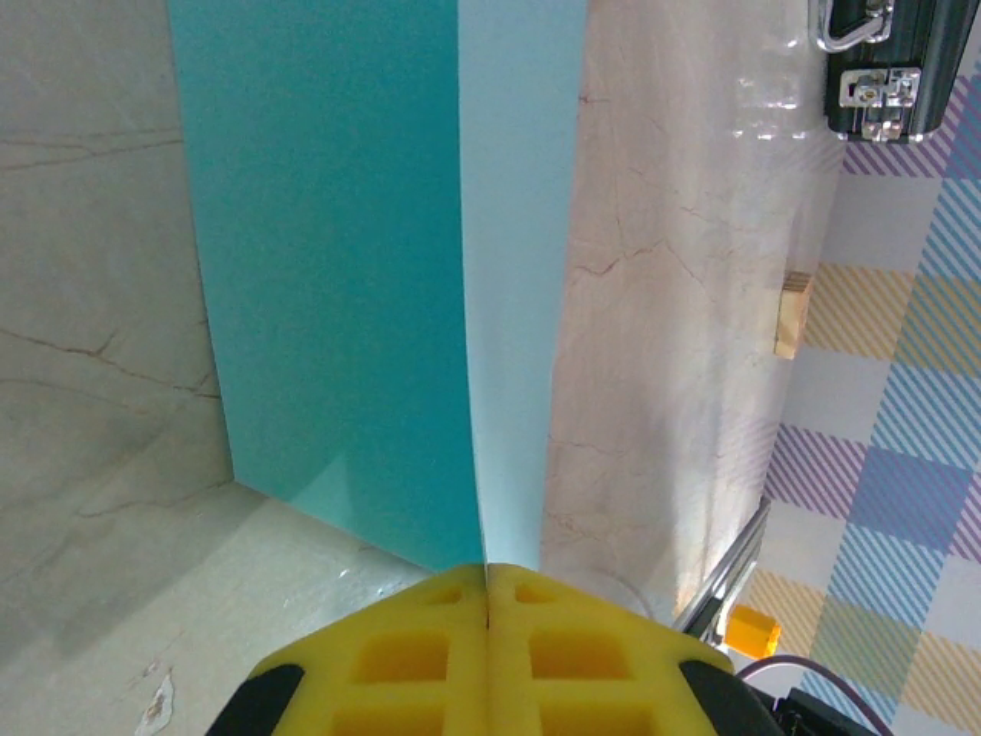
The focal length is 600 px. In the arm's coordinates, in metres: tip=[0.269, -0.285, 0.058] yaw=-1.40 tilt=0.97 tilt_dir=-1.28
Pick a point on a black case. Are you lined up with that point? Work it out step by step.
Black case: at (928, 37)
Where the gripper would land, going straight down: (311, 514)
Error right in the picture ≈ 0.390 m
Error up in the picture ≈ 0.123 m
Picture right, in the arm's axes = (cos(yaw), sin(yaw)) = (cos(-1.40), sin(-1.40)) = (0.170, -0.985)
Picture up, in the arm's axes = (-sin(yaw), cos(yaw)) = (0.985, 0.170)
Move = error right × picture right + error up × picture up = 0.390 × (0.170, -0.985) + 0.123 × (0.985, 0.170) = (0.187, -0.363) m
Goal = tip + move = (0.269, -0.285) + (0.187, -0.363) = (0.456, -0.648) m
Length of the move = √(0.187² + (-0.363)²) = 0.408 m
Lined up (within 0.02 m)? 0.408 ≥ 0.02, so no
